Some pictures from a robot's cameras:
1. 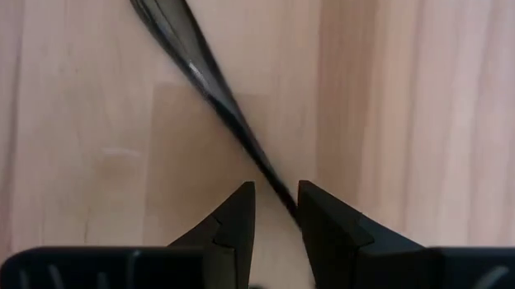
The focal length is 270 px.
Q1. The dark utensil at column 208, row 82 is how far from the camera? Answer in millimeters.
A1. It's 106 millimeters away.

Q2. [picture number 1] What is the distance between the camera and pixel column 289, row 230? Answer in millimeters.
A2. Somewhere near 116 millimeters.

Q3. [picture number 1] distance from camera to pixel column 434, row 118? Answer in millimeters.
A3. 128 millimeters.

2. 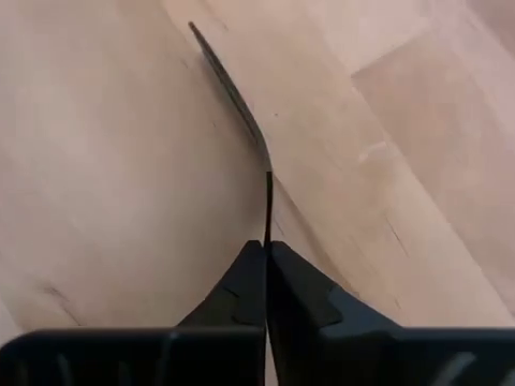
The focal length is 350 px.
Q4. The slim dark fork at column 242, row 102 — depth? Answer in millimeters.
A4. 109 millimeters, roughly.

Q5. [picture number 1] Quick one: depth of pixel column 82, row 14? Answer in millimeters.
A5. It's about 98 millimeters away.

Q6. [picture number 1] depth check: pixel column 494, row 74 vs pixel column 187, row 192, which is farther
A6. Pixel column 494, row 74 is more distant.

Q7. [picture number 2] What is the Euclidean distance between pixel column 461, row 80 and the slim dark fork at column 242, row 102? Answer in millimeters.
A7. I get 80 millimeters.

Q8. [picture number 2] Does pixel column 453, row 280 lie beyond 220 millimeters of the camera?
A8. No

